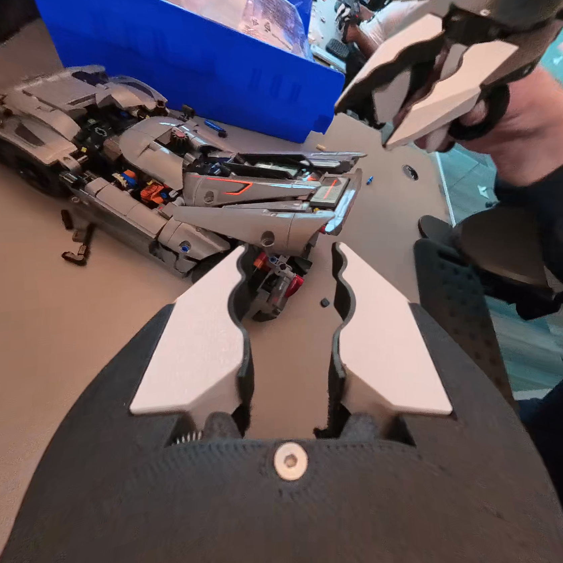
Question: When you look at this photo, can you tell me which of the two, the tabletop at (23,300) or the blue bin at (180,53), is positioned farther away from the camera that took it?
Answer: the blue bin

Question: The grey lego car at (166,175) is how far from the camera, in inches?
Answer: 7.4 in

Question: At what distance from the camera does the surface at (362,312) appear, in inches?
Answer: 3.4 in

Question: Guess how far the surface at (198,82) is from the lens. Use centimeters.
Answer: 28.5 cm

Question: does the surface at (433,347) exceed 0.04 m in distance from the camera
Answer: yes

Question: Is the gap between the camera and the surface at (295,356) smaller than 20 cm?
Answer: no

